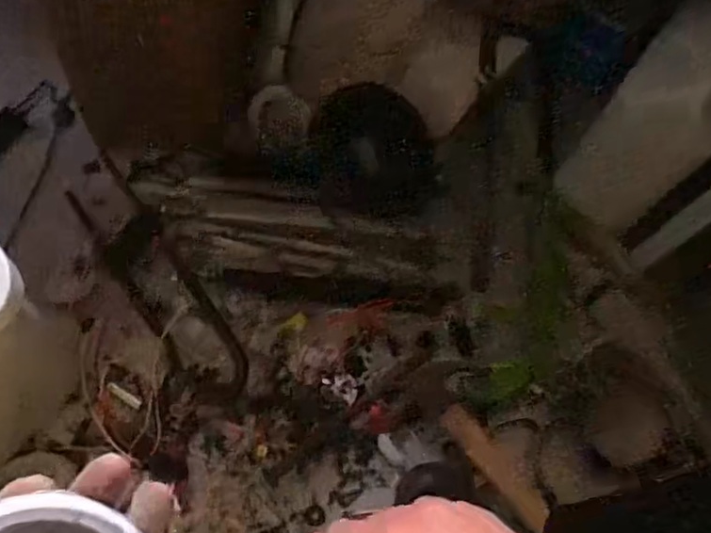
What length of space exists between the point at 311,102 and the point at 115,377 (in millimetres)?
400

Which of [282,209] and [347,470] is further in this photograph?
[282,209]

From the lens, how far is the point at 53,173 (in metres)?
0.793

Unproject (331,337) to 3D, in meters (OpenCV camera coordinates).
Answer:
(-0.028, 0.082, 0.735)

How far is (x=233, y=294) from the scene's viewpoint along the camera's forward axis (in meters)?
0.733

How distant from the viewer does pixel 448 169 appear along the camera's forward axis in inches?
30.22

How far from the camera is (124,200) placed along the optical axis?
0.786 meters

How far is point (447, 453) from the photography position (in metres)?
0.677

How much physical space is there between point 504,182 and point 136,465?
515 millimetres

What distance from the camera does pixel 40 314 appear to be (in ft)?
2.309

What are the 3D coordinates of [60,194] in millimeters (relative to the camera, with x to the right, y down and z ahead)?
(-377, -92, 782)

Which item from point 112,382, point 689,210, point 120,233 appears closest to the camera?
point 689,210

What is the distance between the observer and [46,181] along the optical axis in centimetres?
78.7

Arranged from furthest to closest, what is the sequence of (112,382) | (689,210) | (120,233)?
(120,233) > (112,382) > (689,210)

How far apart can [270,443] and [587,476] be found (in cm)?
32.0

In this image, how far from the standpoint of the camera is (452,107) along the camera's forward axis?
2.500ft

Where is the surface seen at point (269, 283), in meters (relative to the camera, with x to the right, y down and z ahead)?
(-0.102, 0.021, 0.746)

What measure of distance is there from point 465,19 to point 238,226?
352 millimetres

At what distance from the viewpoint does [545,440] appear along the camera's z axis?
68.2 centimetres

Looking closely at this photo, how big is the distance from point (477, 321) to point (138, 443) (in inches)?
15.68

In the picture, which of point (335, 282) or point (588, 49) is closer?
point (588, 49)

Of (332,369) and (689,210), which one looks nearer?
(689,210)

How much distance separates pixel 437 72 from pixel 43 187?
0.510m
